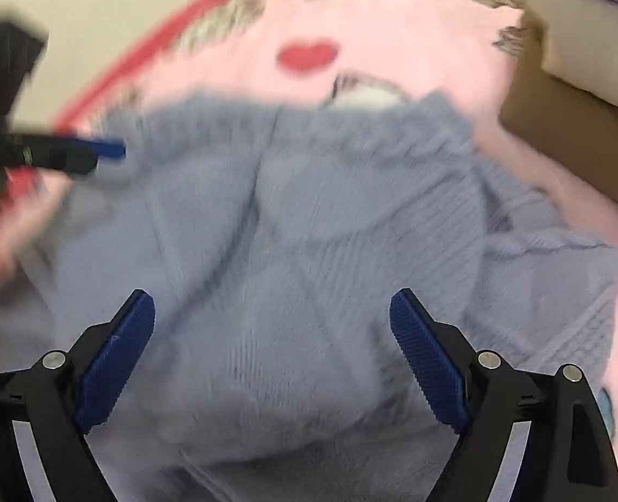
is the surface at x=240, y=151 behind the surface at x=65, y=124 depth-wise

No

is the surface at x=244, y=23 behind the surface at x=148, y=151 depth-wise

Yes

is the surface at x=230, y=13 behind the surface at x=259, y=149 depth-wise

Yes

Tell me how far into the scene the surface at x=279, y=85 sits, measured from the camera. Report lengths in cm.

About 33.6 centimetres

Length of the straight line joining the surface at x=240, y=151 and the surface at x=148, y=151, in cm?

About 11.0 centimetres

